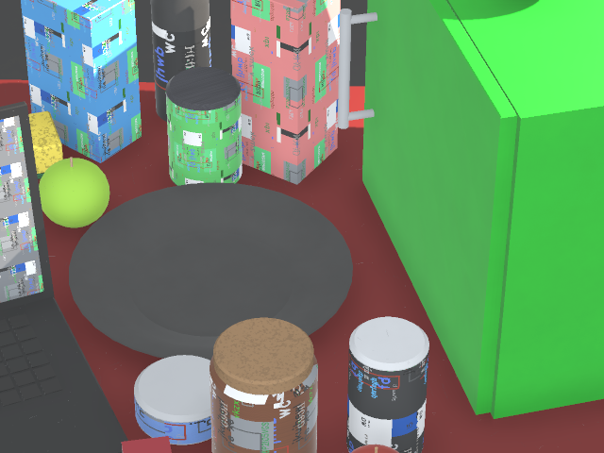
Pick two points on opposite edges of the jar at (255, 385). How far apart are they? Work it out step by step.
True size ~ 8.7 cm
Opposite edges: (209, 385), (317, 385)
Size in pixels = 317 - 209 = 108 px
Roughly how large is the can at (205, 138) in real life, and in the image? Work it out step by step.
True size ~ 11.5 cm
Opposite edges: (202, 67), (207, 182)
Size in pixels = sqrt((207 - 202)**2 + (182 - 67)**2) = 115 px
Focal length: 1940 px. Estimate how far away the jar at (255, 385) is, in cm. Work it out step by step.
Depth = focal length * true size / size in pixels = 1940 * 8.7 / 108 = 156.3 cm
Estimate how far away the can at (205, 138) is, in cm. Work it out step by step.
Depth = focal length * true size / size in pixels = 1940 * 11.5 / 115 = 194.0 cm
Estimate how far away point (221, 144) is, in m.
1.91
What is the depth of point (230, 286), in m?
1.83
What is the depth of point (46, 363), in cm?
173.0
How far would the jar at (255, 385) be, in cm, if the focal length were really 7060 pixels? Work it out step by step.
Depth = focal length * true size / size in pixels = 7060 * 8.7 / 108 = 568.7 cm
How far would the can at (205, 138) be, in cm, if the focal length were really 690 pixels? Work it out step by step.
Depth = focal length * true size / size in pixels = 690 * 11.5 / 115 = 69.0 cm
